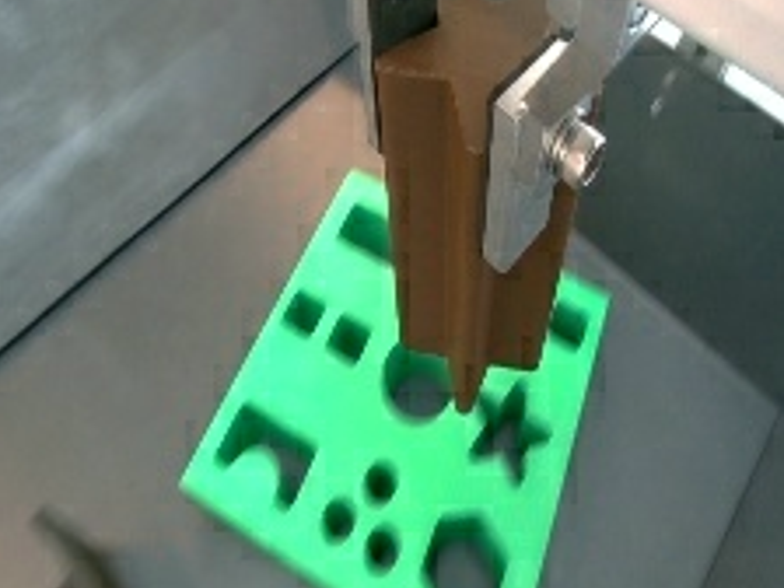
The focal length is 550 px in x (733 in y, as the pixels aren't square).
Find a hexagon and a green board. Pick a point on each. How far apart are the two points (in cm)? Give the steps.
Hexagon: at (463, 561), depth: about 38.5 cm
Green board: at (341, 453), depth: about 36.9 cm
Offset across the image: about 10.4 cm
Depth offset = 38.5 - 36.9 = 1.6 cm
Straight-line distance = sqrt(offset across the image^2 + depth offset^2) = sqrt(10.4^2 + 1.6^2) = 10.5 cm
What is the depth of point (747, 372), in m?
0.446
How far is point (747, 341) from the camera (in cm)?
43.4
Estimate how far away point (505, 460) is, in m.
0.410
